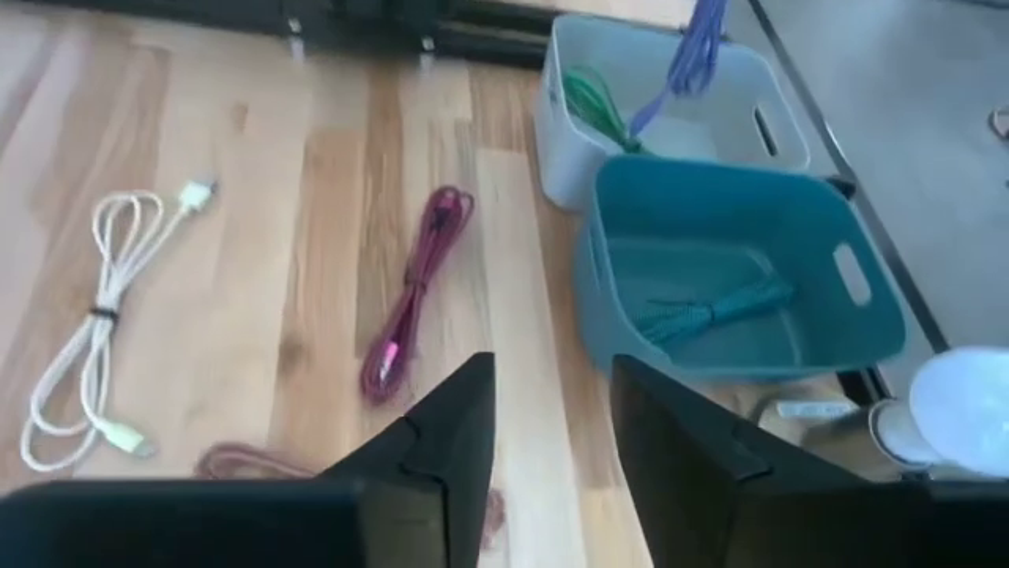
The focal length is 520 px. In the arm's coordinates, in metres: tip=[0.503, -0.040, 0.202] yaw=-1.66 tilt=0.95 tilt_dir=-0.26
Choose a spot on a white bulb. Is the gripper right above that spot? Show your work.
White bulb: pixel (957, 403)
Going straight down, the gripper lands at: (438, 518)
Offset right in the picture ≈ 0.215 m
Offset up in the picture ≈ 0.037 m
Picture right, in the arm's axes = (cos(yaw), sin(yaw)) = (cos(-1.66), sin(-1.66)) = (-0.089, -0.996)
Picture up, in the arm's axes = (-sin(yaw), cos(yaw)) = (0.996, -0.089)
Move = offset right · picture right + offset up · picture up = 0.215 · (-0.089, -0.996) + 0.037 · (0.996, -0.089) = (0.018, -0.217) m
Target = tip + move = (0.503, -0.040) + (0.018, -0.217) = (0.521, -0.257) m
Length of the move = √(0.018² + (-0.217)²) = 0.218 m
Lined up (within 0.02 m)? 0.218 ≥ 0.02, so no
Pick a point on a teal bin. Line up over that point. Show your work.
Teal bin: pixel (722, 254)
Going straight down, the gripper lands at: (438, 518)
Offset right in the picture ≈ 0.215 m
Offset up in the picture ≈ 0.204 m
Picture right, in the arm's axes = (cos(yaw), sin(yaw)) = (cos(-1.66), sin(-1.66)) = (-0.089, -0.996)
Picture up, in the arm's axes = (-sin(yaw), cos(yaw)) = (0.996, -0.089)
Move = offset right · picture right + offset up · picture up = 0.215 · (-0.089, -0.996) + 0.204 · (0.996, -0.089) = (0.184, -0.232) m
Target = tip + move = (0.503, -0.040) + (0.184, -0.232) = (0.687, -0.272) m
Length of the move = √(0.184² + (-0.232)²) = 0.296 m
Already lined up (within 0.02 m)? 0.296 ≥ 0.02, so no
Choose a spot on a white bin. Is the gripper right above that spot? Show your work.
White bin: pixel (730, 127)
Going straight down, the gripper lands at: (438, 518)
Offset right in the picture ≈ 0.236 m
Offset up in the picture ≈ 0.330 m
Picture right, in the arm's axes = (cos(yaw), sin(yaw)) = (cos(-1.66), sin(-1.66)) = (-0.089, -0.996)
Picture up, in the arm's axes = (-sin(yaw), cos(yaw)) = (0.996, -0.089)
Move = offset right · picture right + offset up · picture up = 0.236 · (-0.089, -0.996) + 0.330 · (0.996, -0.089) = (0.308, -0.264) m
Target = tip + move = (0.503, -0.040) + (0.308, -0.264) = (0.811, -0.304) m
Length of the move = √(0.308² + (-0.264)²) = 0.406 m
Lined up (within 0.02 m)? 0.406 ≥ 0.02, so no
